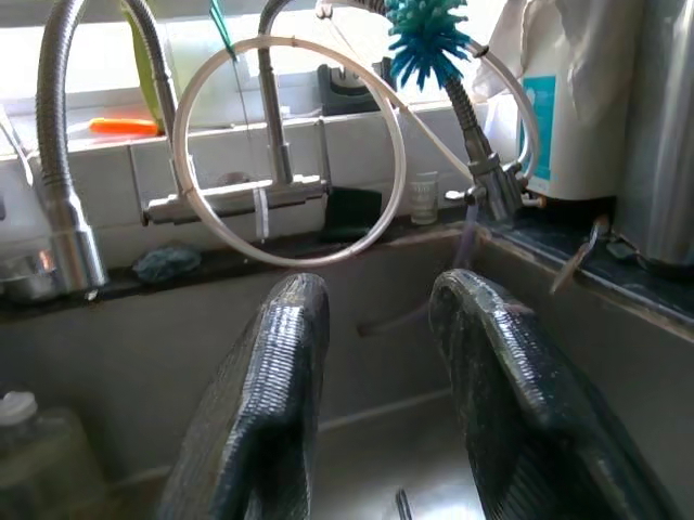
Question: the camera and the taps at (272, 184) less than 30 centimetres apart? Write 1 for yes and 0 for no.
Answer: 0

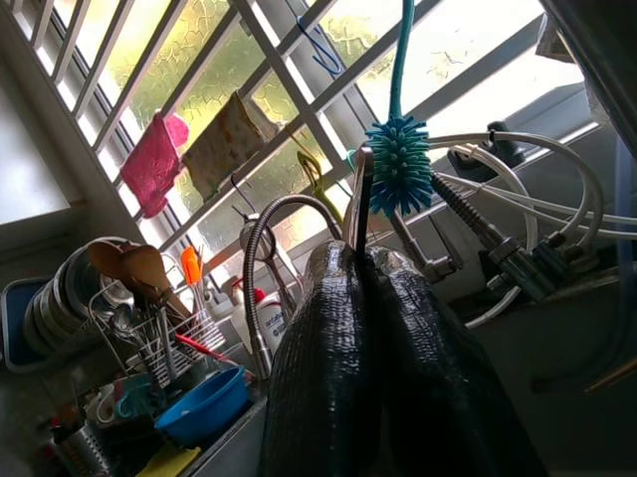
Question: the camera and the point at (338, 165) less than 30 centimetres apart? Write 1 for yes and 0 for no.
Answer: 0

